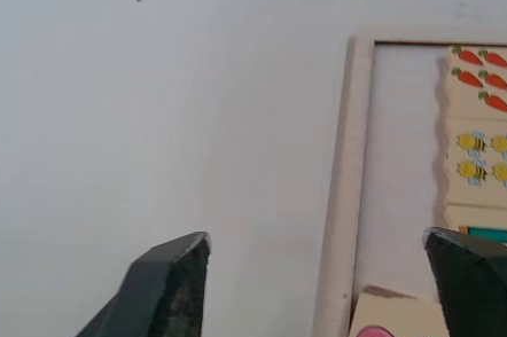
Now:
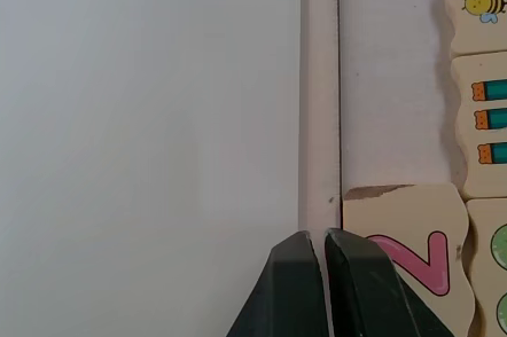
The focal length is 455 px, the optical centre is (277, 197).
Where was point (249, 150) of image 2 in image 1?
[283, 246]
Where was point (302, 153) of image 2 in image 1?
[325, 255]
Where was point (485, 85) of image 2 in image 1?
[468, 229]
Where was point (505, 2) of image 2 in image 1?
[486, 173]
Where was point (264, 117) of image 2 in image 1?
[298, 223]
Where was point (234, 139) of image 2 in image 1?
[272, 235]
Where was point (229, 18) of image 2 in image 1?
[279, 142]
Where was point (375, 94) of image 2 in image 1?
[386, 221]
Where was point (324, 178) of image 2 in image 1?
[340, 278]
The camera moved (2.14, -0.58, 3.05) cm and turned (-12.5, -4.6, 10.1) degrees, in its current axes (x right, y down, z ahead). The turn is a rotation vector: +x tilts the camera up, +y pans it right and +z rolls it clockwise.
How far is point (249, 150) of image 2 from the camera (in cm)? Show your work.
Match in image 1: (283, 246)
Lens distortion: small
Corrected for the turn = (283, 246) rotated by (12.5, 4.6, -10.1) degrees = (319, 142)
Parallax in x = 319 - 249 = 70 px
Pixels from centre = 319 - 277 = 42 px
Depth = (focal length · move right - pixels from centre · move ahead) / parallax = (455 · 2.14 - 42 · 3.05) / 70 = (973.7 - 128.1) / 70 = 845.6 / 70 = 12.1 cm
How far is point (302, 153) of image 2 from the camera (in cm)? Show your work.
Match in image 1: (325, 255)
Lens distortion: small
Corrected for the turn = (325, 255) rotated by (12.5, 4.6, -10.1) degrees = (363, 143)
Parallax in x = 363 - 302 = 61 px
Pixels from centre = 363 - 277 = 86 px
Depth = (focal length · move right - pixels from centre · move ahead) / parallax = (455 · 2.14 - 86 · 3.05) / 61 = (973.7 - 262.3) / 61 = 711.4 / 61 = 11.7 cm
